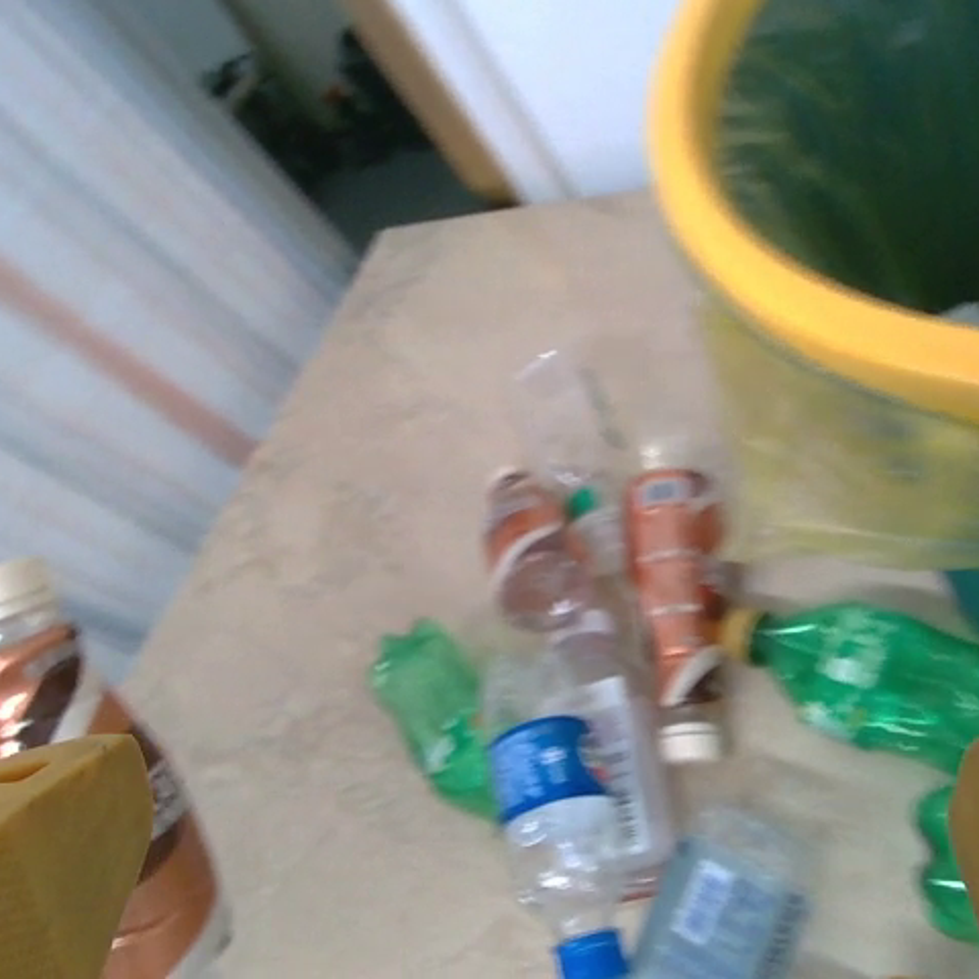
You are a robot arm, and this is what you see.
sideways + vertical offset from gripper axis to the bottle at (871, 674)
Shift 15.3cm right and 18.0cm down.
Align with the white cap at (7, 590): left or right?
Hmm, left.
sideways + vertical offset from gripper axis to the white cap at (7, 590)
Go 18.8cm left and 8.4cm down.
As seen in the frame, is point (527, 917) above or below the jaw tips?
In the frame, point (527, 917) is below the jaw tips.
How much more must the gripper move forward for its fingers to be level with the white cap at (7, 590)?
Approx. 15.8cm.
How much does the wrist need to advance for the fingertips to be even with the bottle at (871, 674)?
Approx. 23.4cm.
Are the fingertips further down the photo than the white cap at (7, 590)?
Yes.
